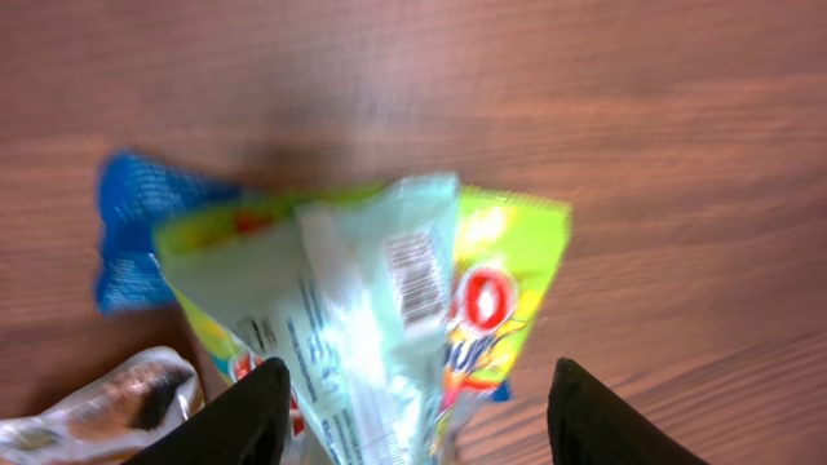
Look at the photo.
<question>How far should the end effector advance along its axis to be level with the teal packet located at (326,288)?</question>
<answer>2.4 centimetres</answer>
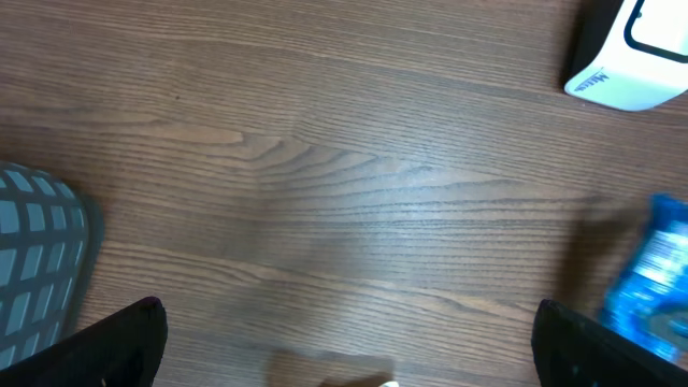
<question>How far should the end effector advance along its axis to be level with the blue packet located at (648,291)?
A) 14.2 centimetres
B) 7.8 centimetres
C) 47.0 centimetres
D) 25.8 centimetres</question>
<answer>A)</answer>
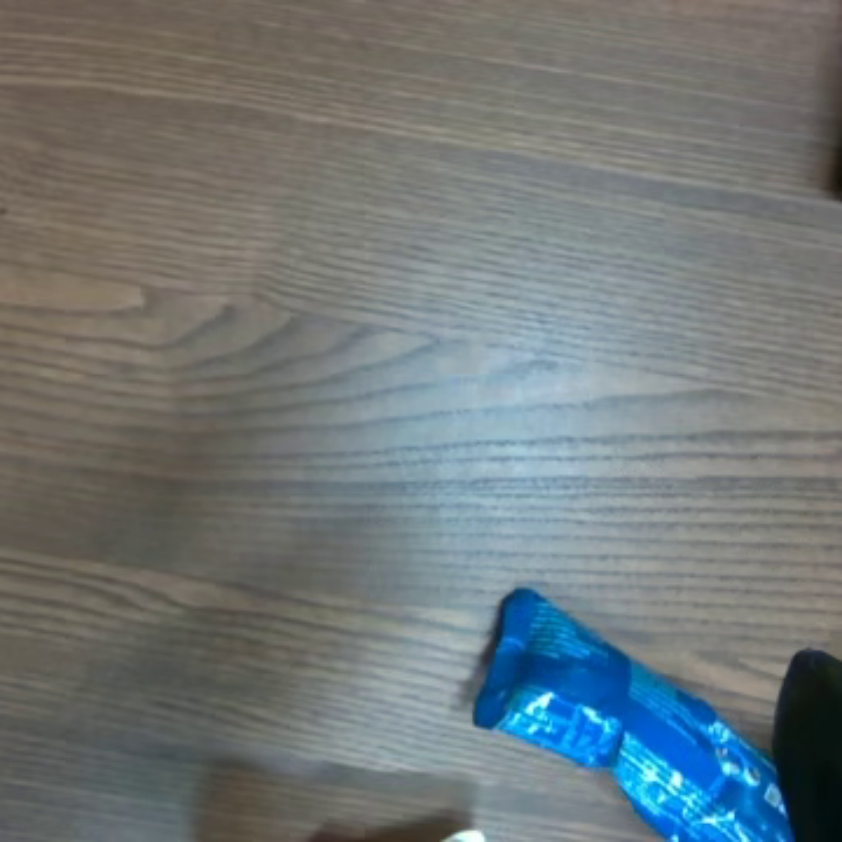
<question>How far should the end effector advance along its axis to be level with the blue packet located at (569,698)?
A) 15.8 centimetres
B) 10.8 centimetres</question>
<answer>A)</answer>
